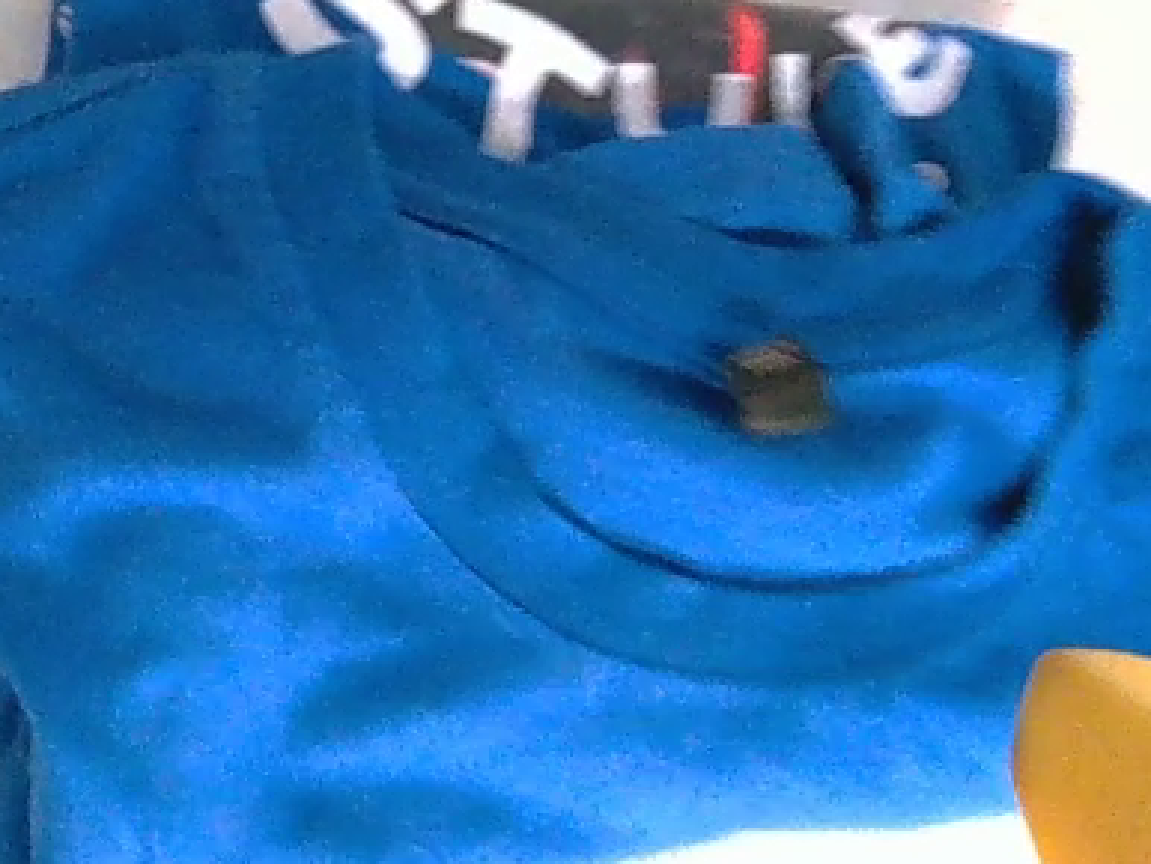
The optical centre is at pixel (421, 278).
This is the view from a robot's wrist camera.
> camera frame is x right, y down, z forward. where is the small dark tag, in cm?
(5.4, 1.5, 17.8)
